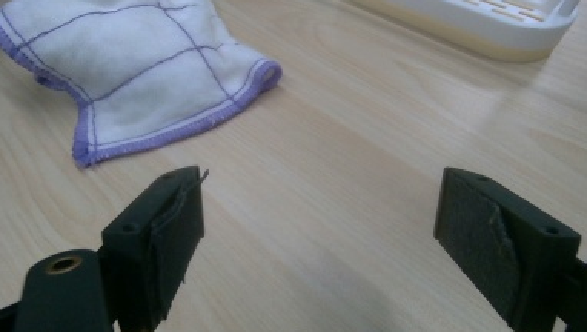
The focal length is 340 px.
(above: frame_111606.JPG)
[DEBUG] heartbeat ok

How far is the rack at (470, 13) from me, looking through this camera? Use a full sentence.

In this image, the depth of the rack at (470, 13) is roughly 21.4 cm.

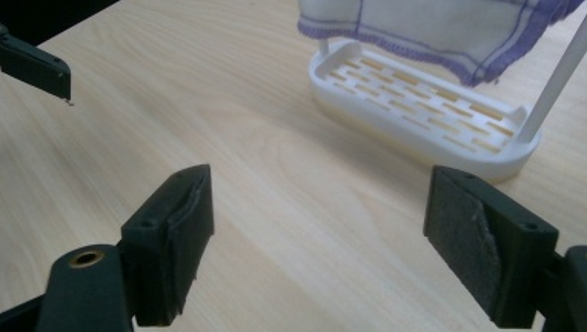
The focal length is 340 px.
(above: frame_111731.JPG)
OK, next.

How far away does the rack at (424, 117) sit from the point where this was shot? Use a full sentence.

From where the picture was taken, the rack at (424, 117) is about 23.3 cm away.

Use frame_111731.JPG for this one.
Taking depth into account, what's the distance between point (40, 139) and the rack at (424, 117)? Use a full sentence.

In the real scene, point (40, 139) and the rack at (424, 117) are separated by 33.4 cm, point to point.

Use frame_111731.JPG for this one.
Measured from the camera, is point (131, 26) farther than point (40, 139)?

Yes

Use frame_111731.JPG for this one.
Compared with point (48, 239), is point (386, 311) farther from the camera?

No

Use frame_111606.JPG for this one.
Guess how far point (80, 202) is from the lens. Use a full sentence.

The camera sees point (80, 202) at a depth of 16.1 cm.

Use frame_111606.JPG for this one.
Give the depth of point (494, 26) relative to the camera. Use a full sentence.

From where the picture was taken, point (494, 26) is about 20.9 cm away.

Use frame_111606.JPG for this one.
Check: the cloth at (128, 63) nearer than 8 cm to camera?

No

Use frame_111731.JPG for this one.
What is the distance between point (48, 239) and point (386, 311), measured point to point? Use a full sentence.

distance from point (48, 239) to point (386, 311) is roughly 23.4 cm

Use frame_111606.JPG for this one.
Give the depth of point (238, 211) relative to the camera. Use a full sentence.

The distance between the lens and point (238, 211) is 15.7 cm.

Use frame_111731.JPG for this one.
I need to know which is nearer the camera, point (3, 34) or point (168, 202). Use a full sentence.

Comparing how far point (3, 34) and point (168, 202) are from the camera, the nearer is point (168, 202).

